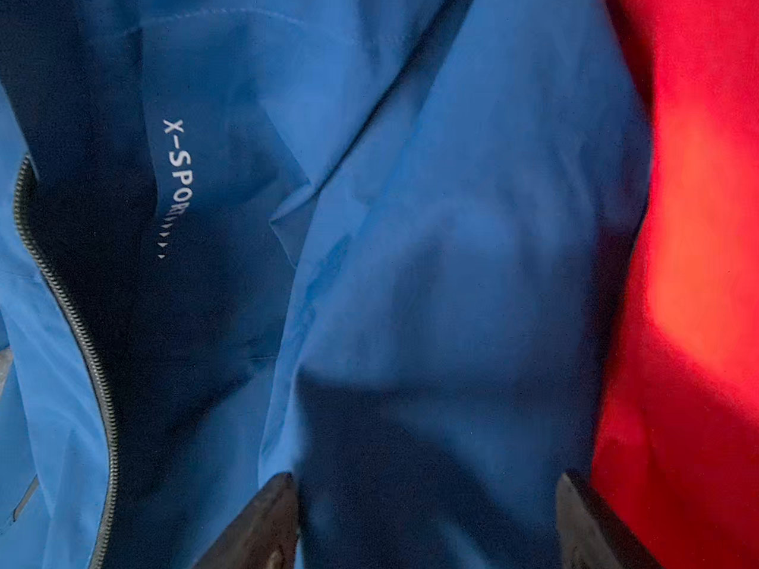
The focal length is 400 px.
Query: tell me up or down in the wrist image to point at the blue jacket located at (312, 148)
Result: up
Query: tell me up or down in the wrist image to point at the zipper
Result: up
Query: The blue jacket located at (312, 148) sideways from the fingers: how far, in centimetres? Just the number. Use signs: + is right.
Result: -5
